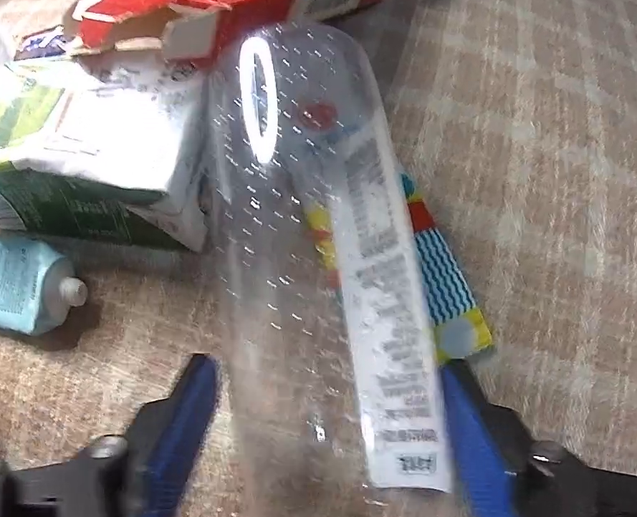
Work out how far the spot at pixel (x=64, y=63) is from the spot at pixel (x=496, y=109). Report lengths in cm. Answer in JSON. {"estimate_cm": 18.9}
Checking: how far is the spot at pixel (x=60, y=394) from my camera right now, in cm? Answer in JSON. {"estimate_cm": 13.7}
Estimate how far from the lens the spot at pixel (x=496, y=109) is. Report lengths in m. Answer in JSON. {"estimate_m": 0.181}
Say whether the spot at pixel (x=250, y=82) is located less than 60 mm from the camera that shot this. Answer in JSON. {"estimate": false}
